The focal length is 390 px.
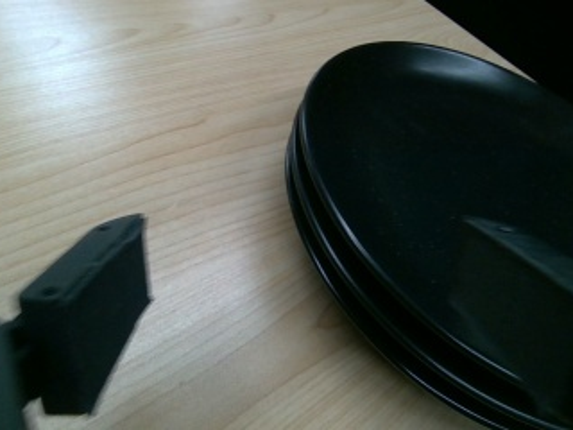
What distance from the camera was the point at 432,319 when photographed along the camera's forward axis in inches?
5.09

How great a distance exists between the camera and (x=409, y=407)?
0.16 m

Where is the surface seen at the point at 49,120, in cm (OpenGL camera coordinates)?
(-12.0, 4.8, -18.9)

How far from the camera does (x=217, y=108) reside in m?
0.23

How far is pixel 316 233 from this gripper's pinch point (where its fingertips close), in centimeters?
3.4

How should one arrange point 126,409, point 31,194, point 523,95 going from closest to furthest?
1. point 126,409
2. point 31,194
3. point 523,95

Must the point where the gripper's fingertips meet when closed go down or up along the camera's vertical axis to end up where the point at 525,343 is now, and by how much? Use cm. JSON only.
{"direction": "down", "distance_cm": 1.7}

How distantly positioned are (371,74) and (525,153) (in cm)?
10.4

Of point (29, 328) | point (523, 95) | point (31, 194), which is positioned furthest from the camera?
point (523, 95)

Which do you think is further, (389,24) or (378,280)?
(389,24)

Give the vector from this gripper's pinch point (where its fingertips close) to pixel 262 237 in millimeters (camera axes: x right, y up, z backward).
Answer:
(-16, -3, -72)

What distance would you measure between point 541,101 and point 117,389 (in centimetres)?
28.0

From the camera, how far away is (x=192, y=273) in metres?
0.16

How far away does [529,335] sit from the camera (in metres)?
0.08

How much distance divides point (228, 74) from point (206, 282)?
15.1cm

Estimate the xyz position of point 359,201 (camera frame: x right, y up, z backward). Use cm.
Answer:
(3.3, 0.6, -18.1)

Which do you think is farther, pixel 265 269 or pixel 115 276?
pixel 265 269

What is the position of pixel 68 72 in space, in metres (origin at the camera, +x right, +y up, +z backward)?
(-0.124, 0.081, -0.213)

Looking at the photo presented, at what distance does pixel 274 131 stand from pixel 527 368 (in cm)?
18.3

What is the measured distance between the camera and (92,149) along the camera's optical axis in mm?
187

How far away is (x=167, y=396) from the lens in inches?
5.28

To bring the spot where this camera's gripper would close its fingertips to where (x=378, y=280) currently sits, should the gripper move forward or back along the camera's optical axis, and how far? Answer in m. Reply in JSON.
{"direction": "forward", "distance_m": 0.022}

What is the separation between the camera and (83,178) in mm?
176

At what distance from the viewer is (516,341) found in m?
0.08

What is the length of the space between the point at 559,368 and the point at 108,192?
0.562ft

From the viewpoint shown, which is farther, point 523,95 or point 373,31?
point 373,31

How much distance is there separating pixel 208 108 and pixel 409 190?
0.404 ft
